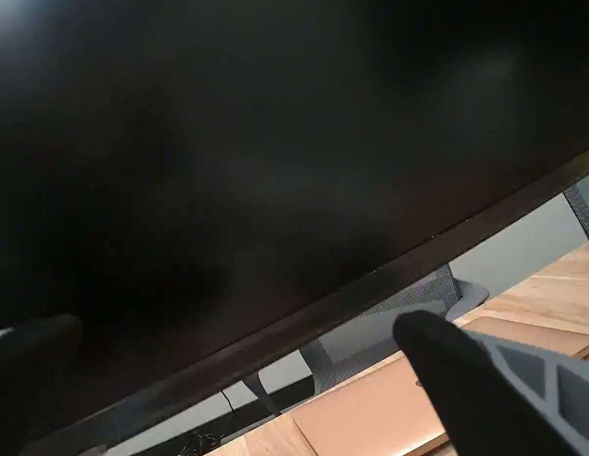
<question>whether the surface at column 86, row 444 is farther from the viewer than the surface at column 449, row 22</question>
<answer>No</answer>
<question>Tell me the distance from the camera to the surface at column 276, row 85. Give it in centimetres. Round it.</question>
<answer>About 19 cm</answer>
<question>the surface at column 497, row 418 further than 15 cm from cam</question>
<answer>No</answer>
<question>Could you estimate how far the surface at column 419, row 72 is from the camera (centimetres)? Round it.</question>
<answer>About 22 cm</answer>
<question>Quick one: depth of the surface at column 321, row 291 (centimetres)? Round it.</question>
<answer>About 19 cm</answer>
<question>What is the distance between the camera and the surface at column 547, row 314 (centimetres)? Round it.</question>
<answer>About 64 cm</answer>
<question>What is the Euclidean distance between the surface at column 321, row 291 and the surface at column 86, row 444 (centimetres)? Round it.</question>
<answer>About 10 cm</answer>
<question>Kindly provide the distance between the surface at column 419, row 72 and the surface at column 449, row 22. Give it in centimetres. Round it.</question>
<answer>About 4 cm</answer>
